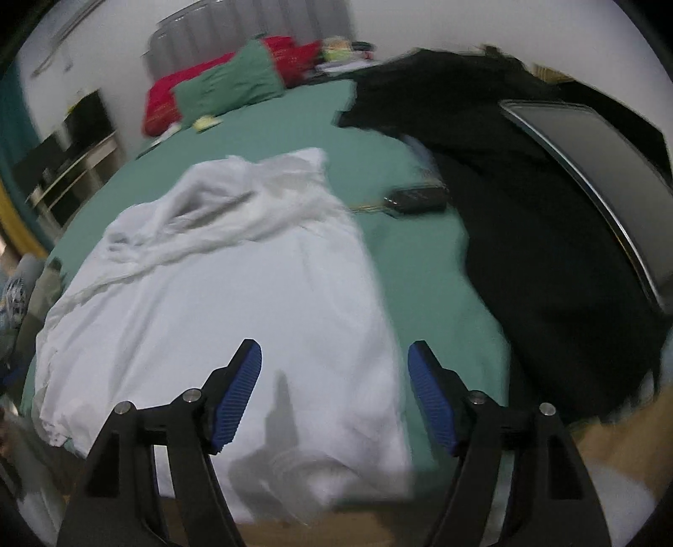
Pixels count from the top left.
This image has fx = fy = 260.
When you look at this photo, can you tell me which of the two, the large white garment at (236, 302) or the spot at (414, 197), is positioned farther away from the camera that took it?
The spot at (414, 197).

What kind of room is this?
It looks like a bedroom, with a bed and a headboard against the wall.

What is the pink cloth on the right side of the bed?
The cloth on the right side of the bed is black, not pink, and it looks like a garment or fabric.

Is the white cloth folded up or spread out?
The white cloth is mostly spread out, with some wrinkles and bunching at its far end.

